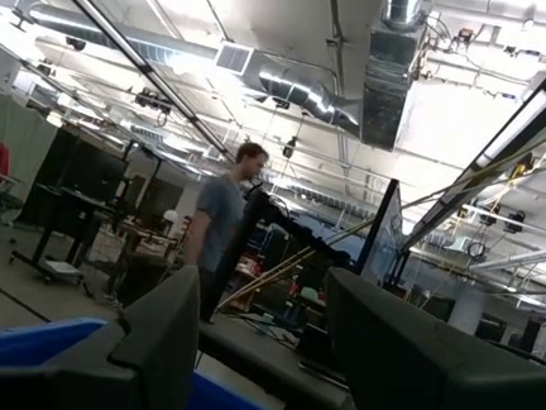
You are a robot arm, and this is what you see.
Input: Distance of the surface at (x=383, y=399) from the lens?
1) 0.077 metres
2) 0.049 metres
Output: 1
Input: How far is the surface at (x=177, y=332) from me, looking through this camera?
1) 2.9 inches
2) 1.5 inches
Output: 1
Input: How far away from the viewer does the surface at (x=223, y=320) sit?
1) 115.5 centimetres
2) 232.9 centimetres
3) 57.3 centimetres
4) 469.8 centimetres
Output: 1
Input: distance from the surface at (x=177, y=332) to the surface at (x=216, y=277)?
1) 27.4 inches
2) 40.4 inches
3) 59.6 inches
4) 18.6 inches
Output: 2
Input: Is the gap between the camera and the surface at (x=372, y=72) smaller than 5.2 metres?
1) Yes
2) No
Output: 1
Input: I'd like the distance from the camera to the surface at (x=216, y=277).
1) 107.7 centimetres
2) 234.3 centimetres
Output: 1
